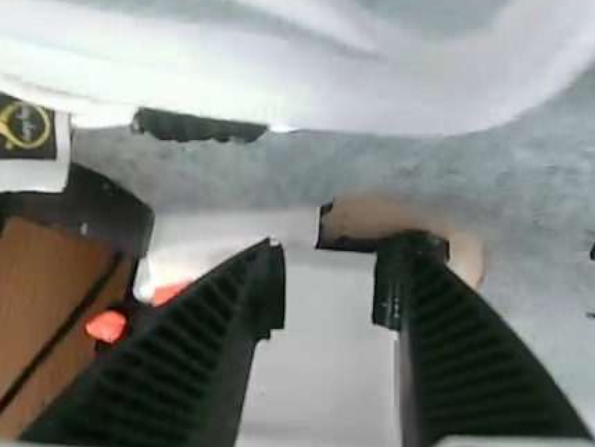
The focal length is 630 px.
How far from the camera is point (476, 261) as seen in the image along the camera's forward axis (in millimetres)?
216

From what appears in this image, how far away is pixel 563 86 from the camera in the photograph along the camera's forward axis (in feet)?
0.46

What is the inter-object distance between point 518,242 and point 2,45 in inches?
6.15

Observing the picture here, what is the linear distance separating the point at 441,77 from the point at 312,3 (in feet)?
0.11

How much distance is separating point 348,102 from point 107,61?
0.05 meters

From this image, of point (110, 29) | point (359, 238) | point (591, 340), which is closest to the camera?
point (110, 29)

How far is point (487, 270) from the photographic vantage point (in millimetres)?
224

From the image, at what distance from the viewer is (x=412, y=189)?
0.18 m

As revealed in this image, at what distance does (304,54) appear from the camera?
13.2 cm

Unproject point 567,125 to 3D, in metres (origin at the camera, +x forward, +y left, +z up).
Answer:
(0.151, -0.066, 0.024)

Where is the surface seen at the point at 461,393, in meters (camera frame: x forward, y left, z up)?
(0.091, -0.023, -0.024)

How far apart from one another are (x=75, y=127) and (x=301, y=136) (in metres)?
0.06

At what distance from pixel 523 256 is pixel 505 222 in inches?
0.98

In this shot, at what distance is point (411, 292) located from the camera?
114mm

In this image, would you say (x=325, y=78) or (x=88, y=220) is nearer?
(x=325, y=78)

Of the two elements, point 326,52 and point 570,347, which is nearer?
point 326,52

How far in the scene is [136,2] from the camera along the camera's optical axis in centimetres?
12.4

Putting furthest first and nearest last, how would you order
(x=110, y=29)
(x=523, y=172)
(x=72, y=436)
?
(x=523, y=172) > (x=110, y=29) > (x=72, y=436)

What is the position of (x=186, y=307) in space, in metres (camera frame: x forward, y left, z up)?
(0.110, 0.019, -0.014)

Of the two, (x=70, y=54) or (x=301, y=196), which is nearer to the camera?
(x=70, y=54)

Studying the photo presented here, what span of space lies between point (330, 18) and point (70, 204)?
0.12 m

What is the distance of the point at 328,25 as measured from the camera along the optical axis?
12.7 cm

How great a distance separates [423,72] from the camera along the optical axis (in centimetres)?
13.6
